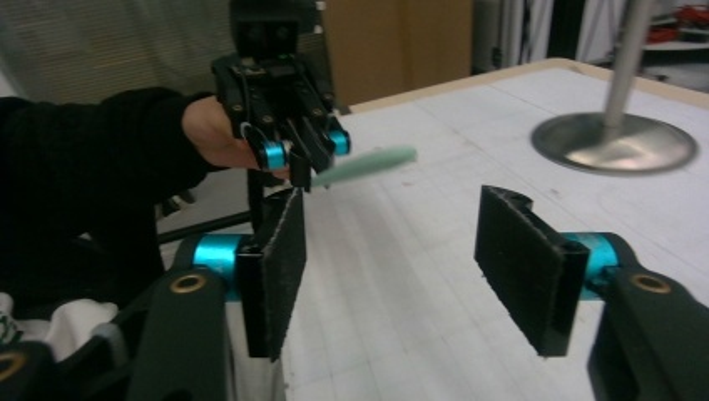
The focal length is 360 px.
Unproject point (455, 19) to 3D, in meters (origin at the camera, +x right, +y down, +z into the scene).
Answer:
(0.524, -0.935, 1.869)

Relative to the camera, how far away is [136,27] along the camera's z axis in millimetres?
2017

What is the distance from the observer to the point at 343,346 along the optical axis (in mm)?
231

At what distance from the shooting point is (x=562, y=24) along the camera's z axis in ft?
4.137

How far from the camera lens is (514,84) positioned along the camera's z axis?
1.882 feet

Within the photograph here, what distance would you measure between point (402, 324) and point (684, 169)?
302 mm

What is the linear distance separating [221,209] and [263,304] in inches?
68.94

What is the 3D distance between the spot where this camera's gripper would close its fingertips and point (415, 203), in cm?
24.1

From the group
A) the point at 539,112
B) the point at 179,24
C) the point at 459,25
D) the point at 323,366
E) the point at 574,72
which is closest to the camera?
the point at 323,366

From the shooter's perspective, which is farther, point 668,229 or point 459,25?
point 459,25

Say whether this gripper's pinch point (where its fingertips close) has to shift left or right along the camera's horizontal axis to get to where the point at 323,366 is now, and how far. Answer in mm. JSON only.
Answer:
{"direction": "left", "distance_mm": 28}

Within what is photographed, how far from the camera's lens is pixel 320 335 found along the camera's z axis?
9.49 inches

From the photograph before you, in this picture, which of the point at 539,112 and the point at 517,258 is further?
the point at 539,112

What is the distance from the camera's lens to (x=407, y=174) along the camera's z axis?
0.394 m

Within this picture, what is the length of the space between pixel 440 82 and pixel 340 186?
1.826 meters

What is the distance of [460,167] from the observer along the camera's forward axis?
1.279 feet

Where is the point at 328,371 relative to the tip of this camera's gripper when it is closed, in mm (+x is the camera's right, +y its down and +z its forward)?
(-24, 97, 106)

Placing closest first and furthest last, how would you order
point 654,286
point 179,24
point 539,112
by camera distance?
point 654,286 → point 539,112 → point 179,24

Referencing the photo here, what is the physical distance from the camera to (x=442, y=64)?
1979 millimetres

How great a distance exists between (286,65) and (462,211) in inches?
7.58

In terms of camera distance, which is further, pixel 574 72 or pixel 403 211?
pixel 574 72

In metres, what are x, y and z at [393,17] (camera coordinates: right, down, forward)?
(0.194, -0.898, 1.781)

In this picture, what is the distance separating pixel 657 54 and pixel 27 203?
325.4 cm

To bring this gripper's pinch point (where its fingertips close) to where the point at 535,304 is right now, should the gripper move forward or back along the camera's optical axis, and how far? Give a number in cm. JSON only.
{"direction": "back", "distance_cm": 3.6}

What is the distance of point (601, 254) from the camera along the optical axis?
7.3 centimetres

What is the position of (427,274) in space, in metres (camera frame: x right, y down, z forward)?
(0.054, 0.056, 0.271)

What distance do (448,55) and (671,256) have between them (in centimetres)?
192.8
